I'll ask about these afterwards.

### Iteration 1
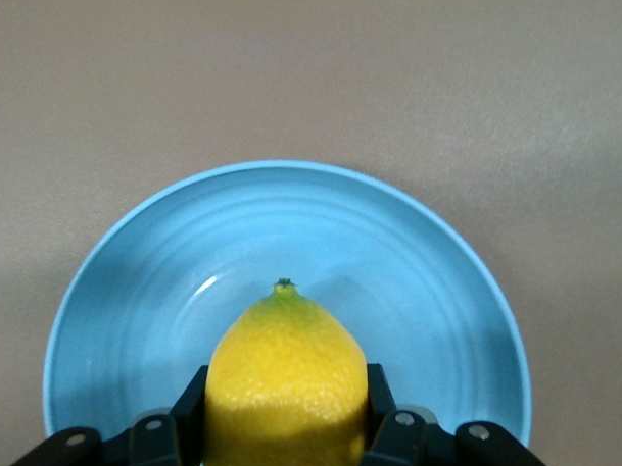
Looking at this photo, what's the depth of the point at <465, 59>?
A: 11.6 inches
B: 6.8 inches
B
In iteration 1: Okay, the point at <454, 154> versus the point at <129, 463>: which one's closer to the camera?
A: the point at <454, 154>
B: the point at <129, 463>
B

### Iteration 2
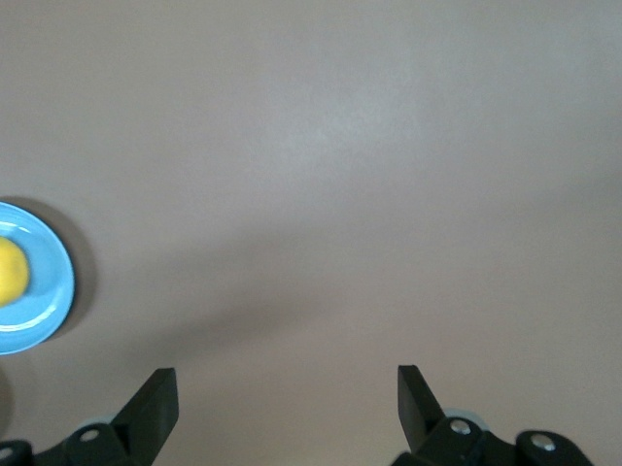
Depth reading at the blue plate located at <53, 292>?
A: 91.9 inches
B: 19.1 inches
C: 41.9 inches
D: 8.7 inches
B
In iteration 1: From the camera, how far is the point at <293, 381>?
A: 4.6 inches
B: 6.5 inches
A
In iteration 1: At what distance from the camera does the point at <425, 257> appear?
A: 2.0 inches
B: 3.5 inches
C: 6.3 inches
C
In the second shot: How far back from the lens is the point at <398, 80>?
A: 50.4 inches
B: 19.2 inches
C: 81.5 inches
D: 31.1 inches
B
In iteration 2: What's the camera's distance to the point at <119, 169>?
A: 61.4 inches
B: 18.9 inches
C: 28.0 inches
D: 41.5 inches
B
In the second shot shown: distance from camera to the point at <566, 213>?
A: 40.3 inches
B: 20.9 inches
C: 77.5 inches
B
